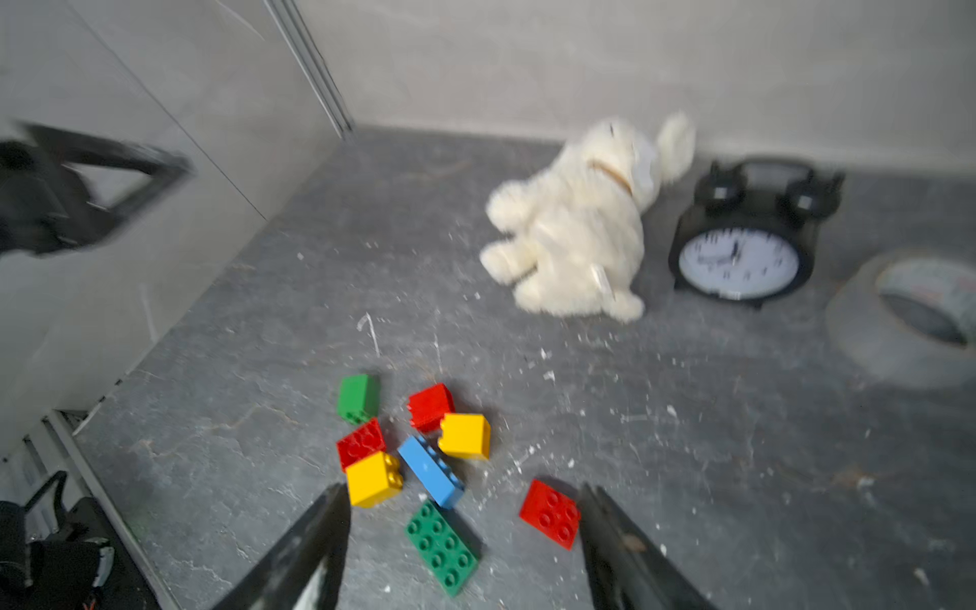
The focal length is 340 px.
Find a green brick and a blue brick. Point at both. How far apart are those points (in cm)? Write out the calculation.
Green brick: pixel (449, 557), depth ≈ 28.1 cm
Blue brick: pixel (445, 490), depth ≈ 29.7 cm
Difference across the image ≈ 4.4 cm
Depth difference = 29.7 - 28.1 = 1.6 cm
Distance = sqrt(difference across the image^2 + depth difference^2) = sqrt(4.4^2 + 1.6^2) = 4.7 cm
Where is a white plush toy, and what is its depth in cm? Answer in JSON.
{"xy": [571, 212], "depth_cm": 30.3}
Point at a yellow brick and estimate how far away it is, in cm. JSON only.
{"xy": [374, 477], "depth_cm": 31.8}
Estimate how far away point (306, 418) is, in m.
0.406
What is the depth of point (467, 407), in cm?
36.2
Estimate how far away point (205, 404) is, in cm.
45.7
